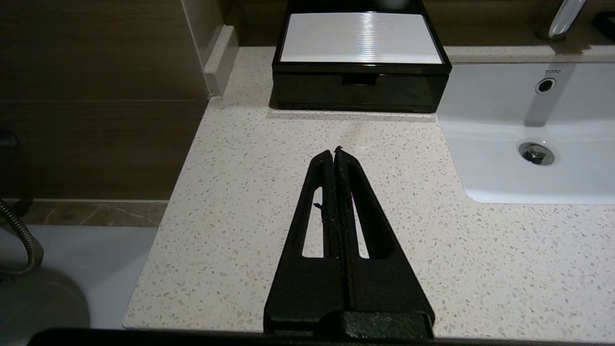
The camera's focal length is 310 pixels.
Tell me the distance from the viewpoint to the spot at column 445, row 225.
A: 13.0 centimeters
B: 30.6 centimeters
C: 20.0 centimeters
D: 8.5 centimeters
B: 30.6 centimeters
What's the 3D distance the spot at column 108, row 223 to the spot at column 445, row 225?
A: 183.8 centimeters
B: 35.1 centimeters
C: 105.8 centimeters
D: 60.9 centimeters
D: 60.9 centimeters
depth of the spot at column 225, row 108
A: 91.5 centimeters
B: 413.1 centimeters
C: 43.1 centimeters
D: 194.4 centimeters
C: 43.1 centimeters
